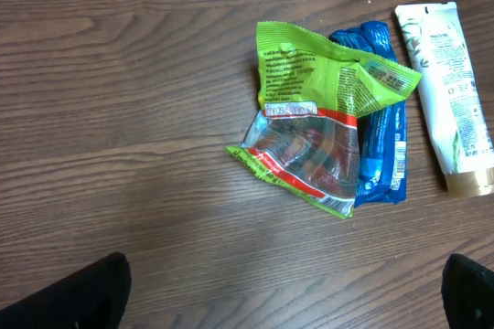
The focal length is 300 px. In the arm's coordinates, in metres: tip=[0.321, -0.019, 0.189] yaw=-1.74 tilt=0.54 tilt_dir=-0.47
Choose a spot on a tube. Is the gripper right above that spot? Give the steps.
Tube: pixel (428, 19)
Spot straight below the gripper: (245, 210)
Gap right in the picture ≈ 0.190 m
Gap up in the picture ≈ 0.204 m
Picture right, in the arm's axes = (cos(yaw), sin(yaw)) = (cos(-1.74), sin(-1.74)) = (-0.168, -0.986)
Picture up, in the arm's axes = (-sin(yaw), cos(yaw)) = (0.986, -0.168)
Move = gap right × picture right + gap up × picture up = 0.190 × (-0.168, -0.986) + 0.204 × (0.986, -0.168) = (0.169, -0.222) m
Goal = tip + move = (0.321, -0.019) + (0.169, -0.222) = (0.490, -0.241) m
Length of the move = √(0.169² + (-0.222)²) = 0.279 m
Lined up (within 0.02 m)? 0.279 ≥ 0.02, so no
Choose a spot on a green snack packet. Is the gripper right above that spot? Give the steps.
Green snack packet: pixel (328, 82)
Spot straight below the gripper: (245, 210)
Gap right in the picture ≈ 0.063 m
Gap up in the picture ≈ 0.111 m
Picture right, in the arm's axes = (cos(yaw), sin(yaw)) = (cos(-1.74), sin(-1.74)) = (-0.168, -0.986)
Picture up, in the arm's axes = (-sin(yaw), cos(yaw)) = (0.986, -0.168)
Move = gap right × picture right + gap up × picture up = 0.063 × (-0.168, -0.986) + 0.111 × (0.986, -0.168) = (0.099, -0.081) m
Goal = tip + move = (0.321, -0.019) + (0.099, -0.081) = (0.420, -0.100) m
Length of the move = √(0.099² + (-0.081)²) = 0.128 m
Lined up (within 0.02 m)? 0.128 ≥ 0.02, so no
